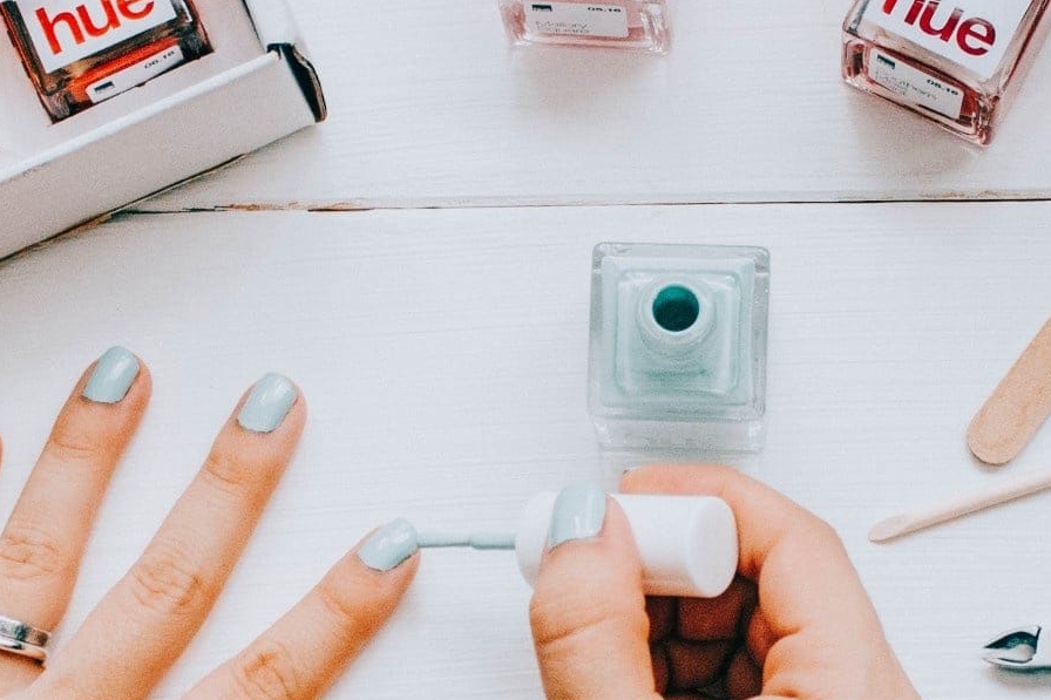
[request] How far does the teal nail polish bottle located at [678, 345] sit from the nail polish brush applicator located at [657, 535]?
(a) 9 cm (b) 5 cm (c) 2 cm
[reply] b
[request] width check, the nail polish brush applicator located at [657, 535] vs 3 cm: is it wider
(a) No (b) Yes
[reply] a
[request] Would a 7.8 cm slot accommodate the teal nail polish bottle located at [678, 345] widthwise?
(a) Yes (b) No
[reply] a
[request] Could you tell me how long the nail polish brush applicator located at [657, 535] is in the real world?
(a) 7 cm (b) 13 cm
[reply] a
